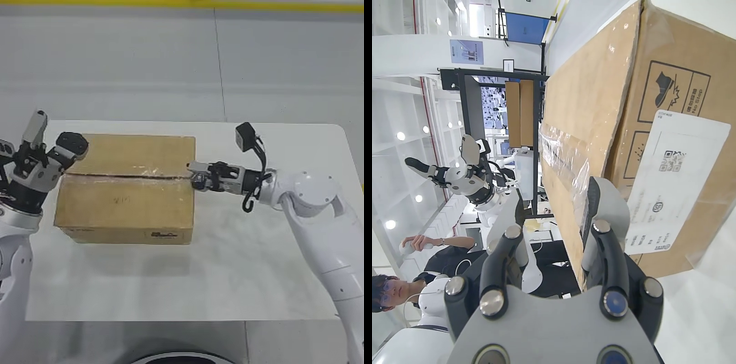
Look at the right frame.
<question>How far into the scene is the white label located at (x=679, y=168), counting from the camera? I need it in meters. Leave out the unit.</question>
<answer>0.126</answer>
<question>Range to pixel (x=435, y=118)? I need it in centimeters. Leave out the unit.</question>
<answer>419.3</answer>
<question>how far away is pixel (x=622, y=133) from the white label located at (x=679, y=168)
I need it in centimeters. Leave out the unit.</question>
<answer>6.3</answer>
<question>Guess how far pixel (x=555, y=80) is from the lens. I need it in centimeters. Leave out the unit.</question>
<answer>25.7</answer>
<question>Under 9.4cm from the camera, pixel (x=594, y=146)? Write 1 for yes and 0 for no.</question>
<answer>0</answer>
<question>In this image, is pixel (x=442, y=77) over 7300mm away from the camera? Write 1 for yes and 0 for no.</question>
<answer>0</answer>
